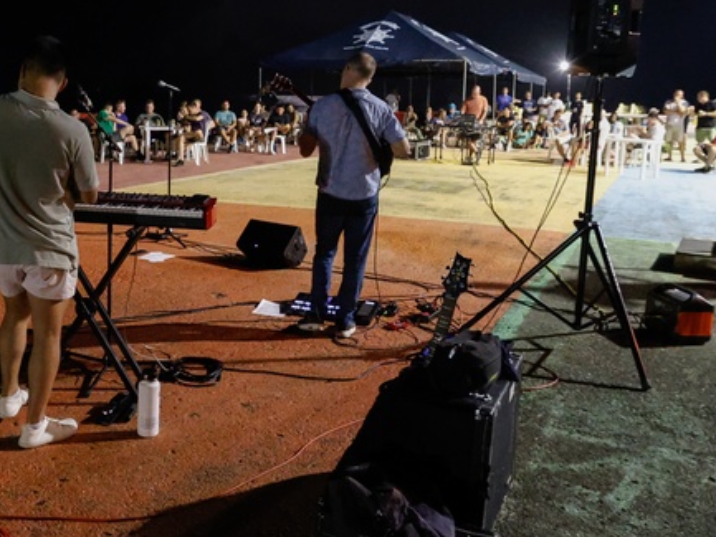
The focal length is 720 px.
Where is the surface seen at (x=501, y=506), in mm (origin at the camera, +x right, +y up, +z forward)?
(593, -1048, 3394)

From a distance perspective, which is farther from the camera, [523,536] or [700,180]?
[700,180]

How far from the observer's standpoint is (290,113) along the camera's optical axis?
29490mm

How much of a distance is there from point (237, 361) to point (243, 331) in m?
0.67

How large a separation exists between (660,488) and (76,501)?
2.75 meters

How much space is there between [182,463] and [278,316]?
266cm

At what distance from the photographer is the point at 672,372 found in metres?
5.38

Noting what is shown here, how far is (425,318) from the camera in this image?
629 cm

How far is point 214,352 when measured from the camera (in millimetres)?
5219

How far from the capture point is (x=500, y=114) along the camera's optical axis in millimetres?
26560

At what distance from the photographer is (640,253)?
9.35 meters

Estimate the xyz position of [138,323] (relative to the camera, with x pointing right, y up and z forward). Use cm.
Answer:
(-184, -45, 571)

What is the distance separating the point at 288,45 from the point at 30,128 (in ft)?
142

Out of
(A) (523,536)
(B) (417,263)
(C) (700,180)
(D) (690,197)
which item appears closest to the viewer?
(A) (523,536)

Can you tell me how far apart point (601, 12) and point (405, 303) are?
9.27 ft

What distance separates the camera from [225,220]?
10148mm

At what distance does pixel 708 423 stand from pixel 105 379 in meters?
3.60

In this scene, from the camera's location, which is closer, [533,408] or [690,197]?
[533,408]

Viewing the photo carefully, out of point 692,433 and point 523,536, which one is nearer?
point 523,536

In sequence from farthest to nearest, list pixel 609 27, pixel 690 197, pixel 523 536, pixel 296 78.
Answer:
pixel 296 78
pixel 690 197
pixel 609 27
pixel 523 536

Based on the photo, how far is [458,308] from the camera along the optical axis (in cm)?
666

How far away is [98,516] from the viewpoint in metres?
3.03

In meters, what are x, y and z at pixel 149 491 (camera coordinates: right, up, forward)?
(-0.99, -1.05, 3.27)
